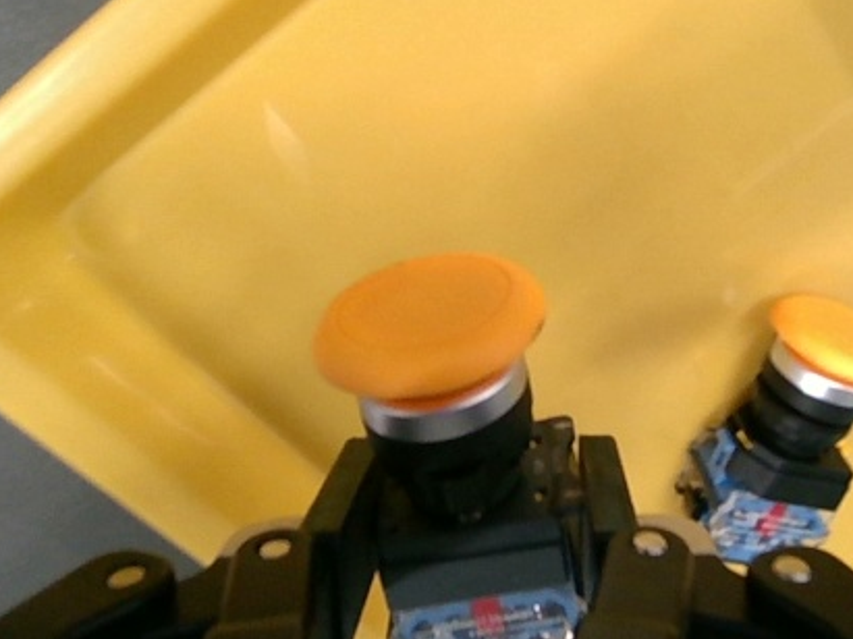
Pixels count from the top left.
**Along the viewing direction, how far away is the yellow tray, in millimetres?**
201 millimeters

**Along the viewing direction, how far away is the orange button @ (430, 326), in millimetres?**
133 millimeters

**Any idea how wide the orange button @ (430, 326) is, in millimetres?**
40 millimeters

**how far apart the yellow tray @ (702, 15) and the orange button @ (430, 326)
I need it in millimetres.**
114 millimeters

